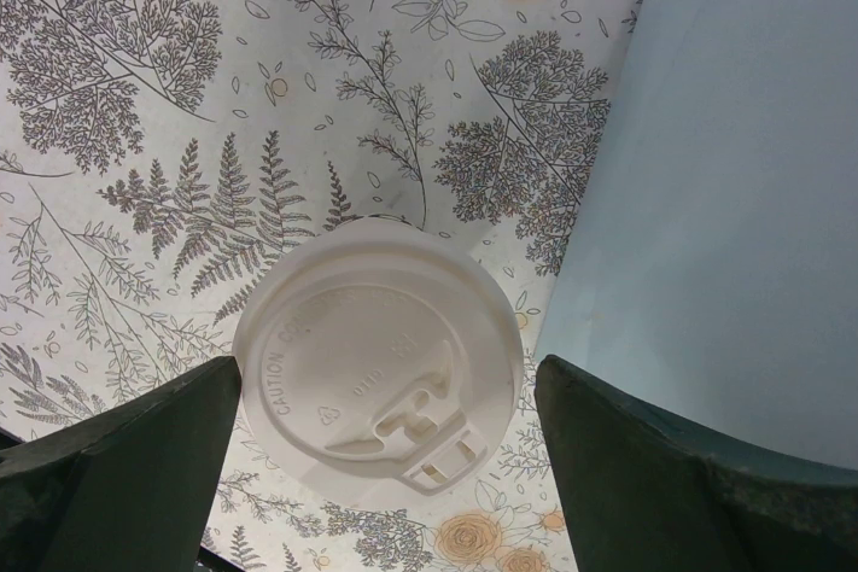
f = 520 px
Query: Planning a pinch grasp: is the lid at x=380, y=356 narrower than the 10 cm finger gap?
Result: Yes
